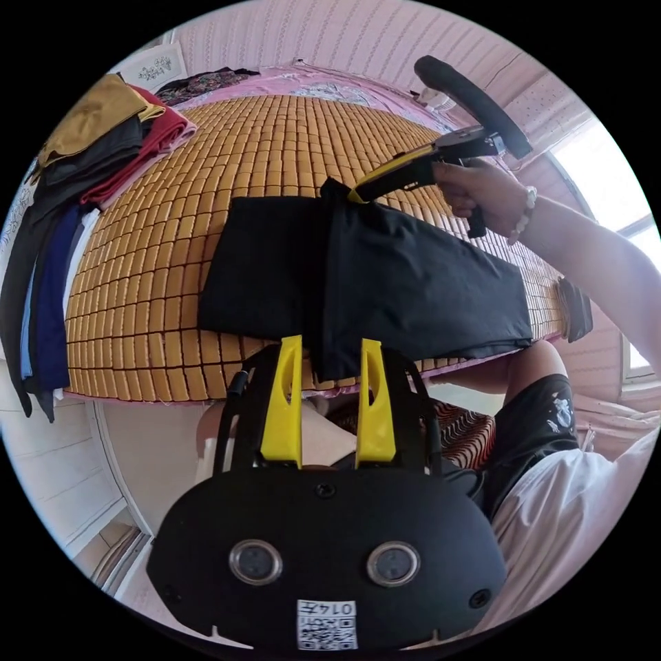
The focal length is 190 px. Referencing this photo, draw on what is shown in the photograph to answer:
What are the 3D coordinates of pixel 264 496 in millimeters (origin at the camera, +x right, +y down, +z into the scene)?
(-20, 45, 42)

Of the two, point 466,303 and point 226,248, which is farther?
point 466,303

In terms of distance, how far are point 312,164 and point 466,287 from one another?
321mm

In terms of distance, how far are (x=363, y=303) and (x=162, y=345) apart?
0.753ft

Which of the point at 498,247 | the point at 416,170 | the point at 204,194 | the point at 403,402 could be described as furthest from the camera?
the point at 498,247

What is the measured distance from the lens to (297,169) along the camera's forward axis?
233 millimetres

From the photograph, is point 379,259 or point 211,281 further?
point 379,259

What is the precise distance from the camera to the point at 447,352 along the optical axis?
0.761 feet

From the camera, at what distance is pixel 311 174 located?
23.6 cm

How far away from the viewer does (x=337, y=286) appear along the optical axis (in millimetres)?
198

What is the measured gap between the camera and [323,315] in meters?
0.189

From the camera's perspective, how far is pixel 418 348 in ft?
0.723

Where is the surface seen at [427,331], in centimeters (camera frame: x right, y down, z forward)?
(11.5, -0.6, 22.4)

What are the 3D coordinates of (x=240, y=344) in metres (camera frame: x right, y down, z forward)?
(-0.096, 0.008, 0.184)

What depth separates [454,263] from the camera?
26.2 centimetres

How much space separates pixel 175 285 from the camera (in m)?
0.174

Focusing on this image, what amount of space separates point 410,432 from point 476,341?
25.4 centimetres

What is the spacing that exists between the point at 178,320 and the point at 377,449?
22.3cm

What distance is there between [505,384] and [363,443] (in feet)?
1.966

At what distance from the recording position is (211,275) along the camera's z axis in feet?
0.540

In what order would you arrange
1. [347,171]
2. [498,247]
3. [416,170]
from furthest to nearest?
[498,247], [347,171], [416,170]

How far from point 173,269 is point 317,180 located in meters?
0.235

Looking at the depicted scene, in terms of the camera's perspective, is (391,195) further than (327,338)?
Yes
